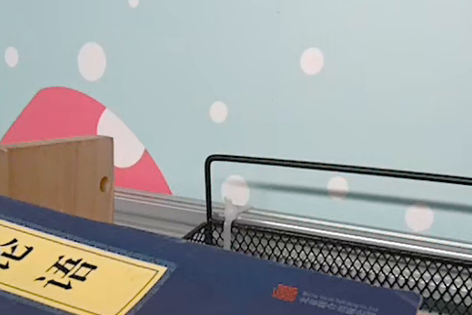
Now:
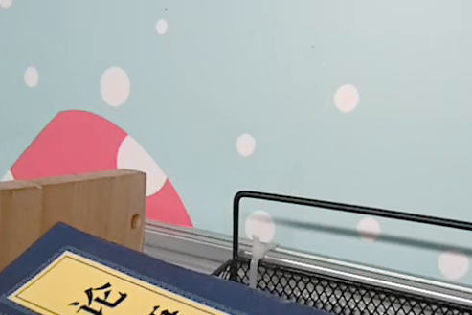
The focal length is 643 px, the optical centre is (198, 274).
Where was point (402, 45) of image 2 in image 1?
[362, 6]
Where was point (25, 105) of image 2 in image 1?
[7, 84]
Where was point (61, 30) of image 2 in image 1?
[38, 8]
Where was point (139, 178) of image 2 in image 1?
[105, 143]
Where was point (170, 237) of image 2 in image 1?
[147, 204]
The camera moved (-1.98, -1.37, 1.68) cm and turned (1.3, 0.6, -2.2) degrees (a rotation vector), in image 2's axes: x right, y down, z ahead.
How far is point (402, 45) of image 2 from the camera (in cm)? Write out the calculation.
In image 1: (362, 6)
Lens distortion: small, but non-square pixels can throw off triangulation
Depth by eye: about 39.5 cm
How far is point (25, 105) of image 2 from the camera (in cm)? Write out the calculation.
In image 1: (7, 84)
Lens distortion: small, but non-square pixels can throw off triangulation
Depth by eye: about 54.0 cm
